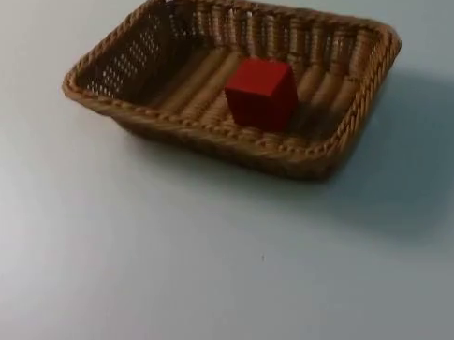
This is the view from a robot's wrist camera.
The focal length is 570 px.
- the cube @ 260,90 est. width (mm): 77
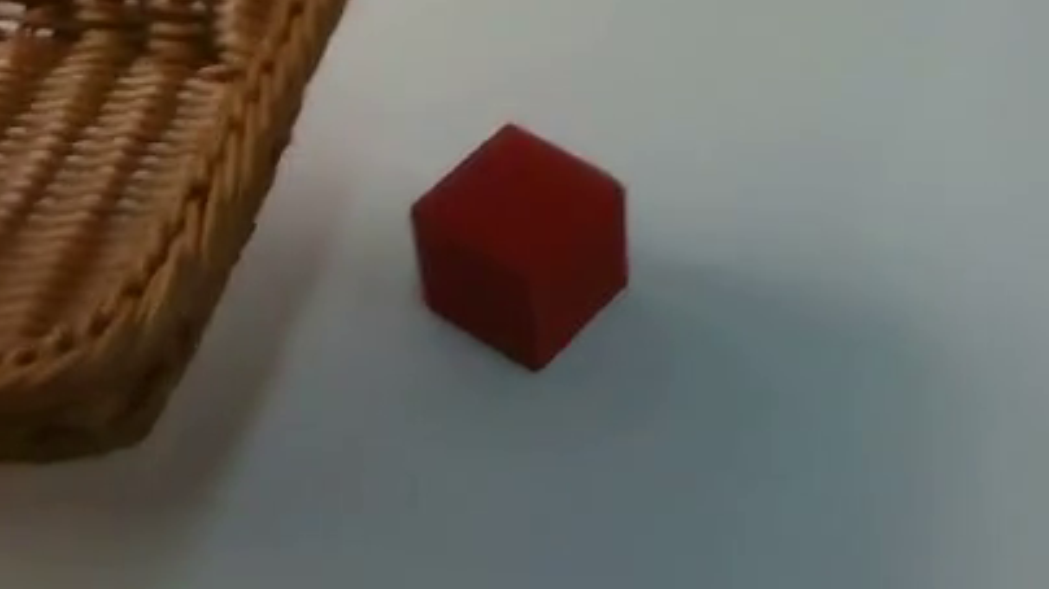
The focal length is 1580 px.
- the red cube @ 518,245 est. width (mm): 67
